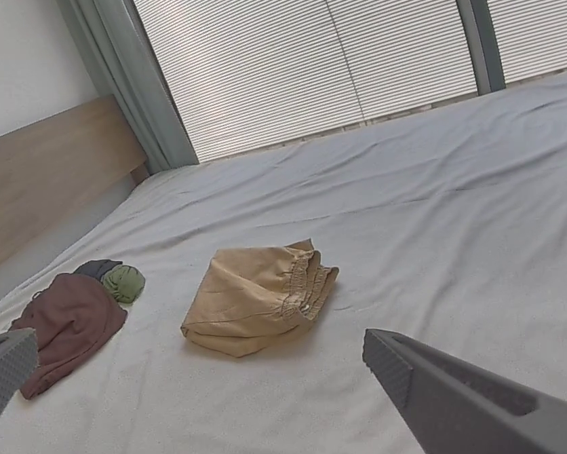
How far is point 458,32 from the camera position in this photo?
4.116 feet

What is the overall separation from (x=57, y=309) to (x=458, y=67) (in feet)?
5.30

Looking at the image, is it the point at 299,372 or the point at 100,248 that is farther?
the point at 100,248

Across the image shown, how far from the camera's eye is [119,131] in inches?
59.80

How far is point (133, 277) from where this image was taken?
80.0 centimetres

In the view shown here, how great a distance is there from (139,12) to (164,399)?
65.39 inches

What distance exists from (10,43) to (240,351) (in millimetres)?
1464

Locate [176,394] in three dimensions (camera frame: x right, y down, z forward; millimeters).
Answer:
(-153, 264, 514)

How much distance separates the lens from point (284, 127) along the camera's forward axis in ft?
5.19

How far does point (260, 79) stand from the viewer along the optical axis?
58.43 inches

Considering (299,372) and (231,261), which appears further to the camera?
(231,261)

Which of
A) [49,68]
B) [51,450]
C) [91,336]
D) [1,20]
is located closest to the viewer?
[51,450]

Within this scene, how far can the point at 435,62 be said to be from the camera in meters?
1.33

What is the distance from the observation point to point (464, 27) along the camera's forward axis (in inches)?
48.18

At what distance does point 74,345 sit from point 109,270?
24.2cm

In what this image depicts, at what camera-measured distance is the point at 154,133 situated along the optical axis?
156.5cm

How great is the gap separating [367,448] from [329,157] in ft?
3.11

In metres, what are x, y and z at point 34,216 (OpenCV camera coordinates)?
(-0.886, -0.008, 1.066)

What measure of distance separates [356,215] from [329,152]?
47.3cm

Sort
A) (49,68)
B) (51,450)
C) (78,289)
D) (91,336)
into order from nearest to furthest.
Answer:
(51,450), (91,336), (78,289), (49,68)

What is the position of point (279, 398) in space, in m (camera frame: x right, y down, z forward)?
(0.002, 0.232, 0.473)

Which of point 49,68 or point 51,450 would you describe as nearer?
point 51,450

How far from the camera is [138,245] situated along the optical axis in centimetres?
101.0
